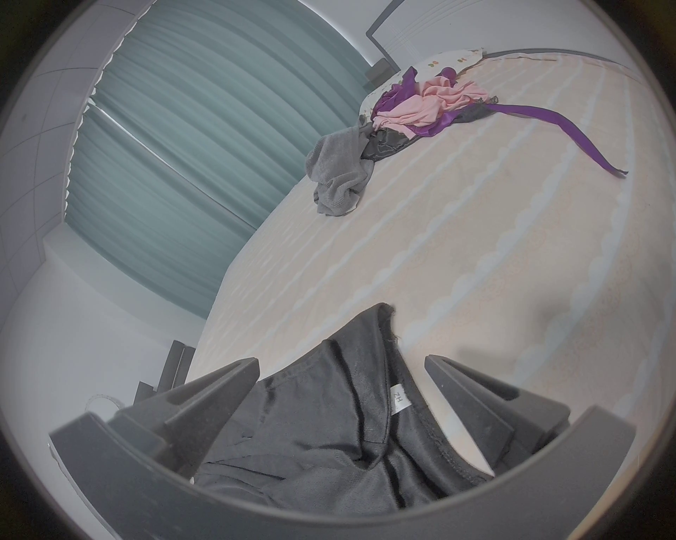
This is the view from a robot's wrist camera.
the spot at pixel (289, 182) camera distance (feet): 4.7
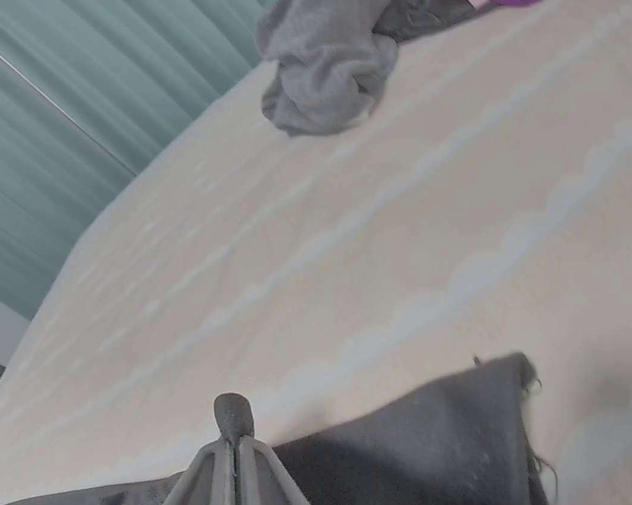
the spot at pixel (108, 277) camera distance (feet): 1.4
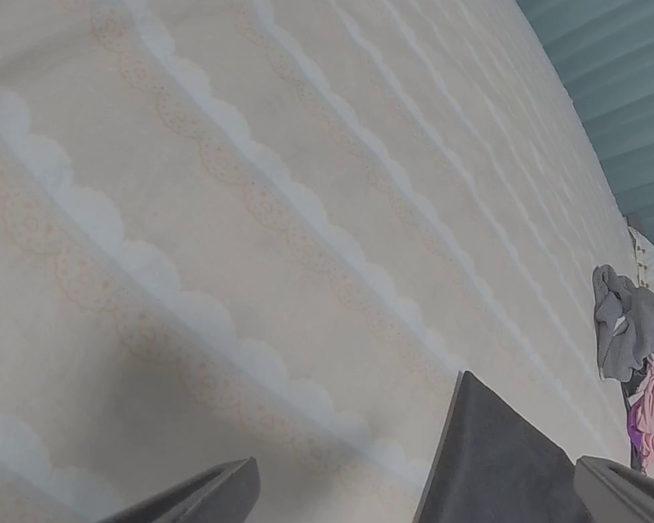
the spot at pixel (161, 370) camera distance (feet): 0.4
